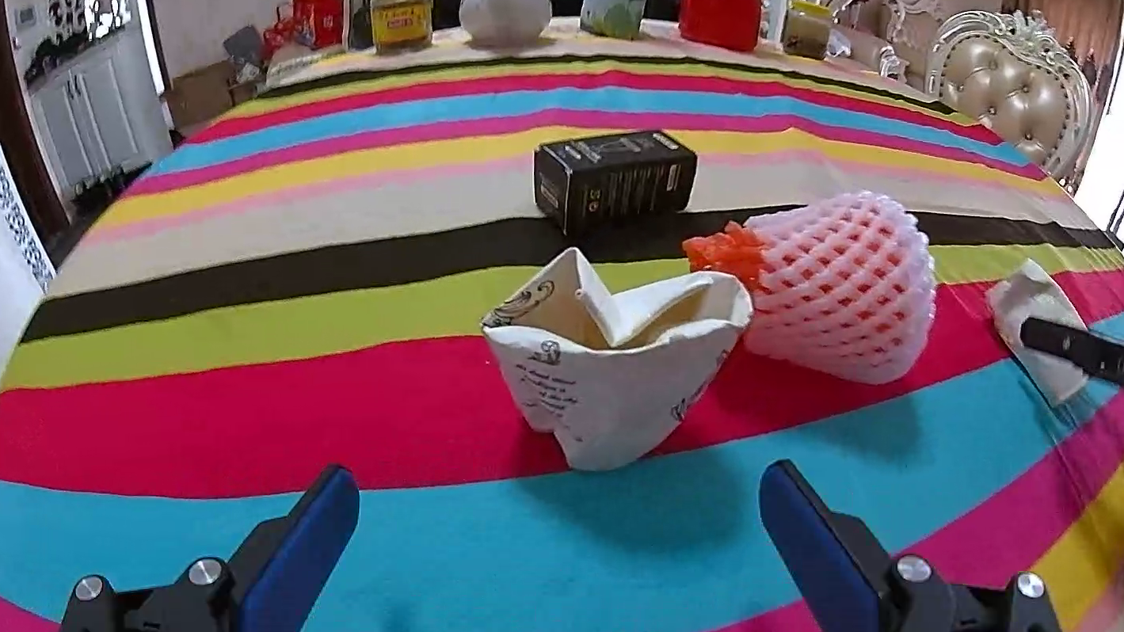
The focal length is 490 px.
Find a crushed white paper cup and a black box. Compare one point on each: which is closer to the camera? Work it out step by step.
Crushed white paper cup: pixel (618, 358), depth ≈ 12.3 cm
Black box: pixel (615, 180), depth ≈ 24.5 cm
Comparison: 12.3 < 24.5
Closer: crushed white paper cup
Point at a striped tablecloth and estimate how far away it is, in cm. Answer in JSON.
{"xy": [404, 572], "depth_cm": 13.1}
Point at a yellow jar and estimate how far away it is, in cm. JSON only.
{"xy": [401, 17], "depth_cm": 55.0}
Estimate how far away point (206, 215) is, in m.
0.278
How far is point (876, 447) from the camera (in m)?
0.166
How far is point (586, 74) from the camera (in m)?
0.481
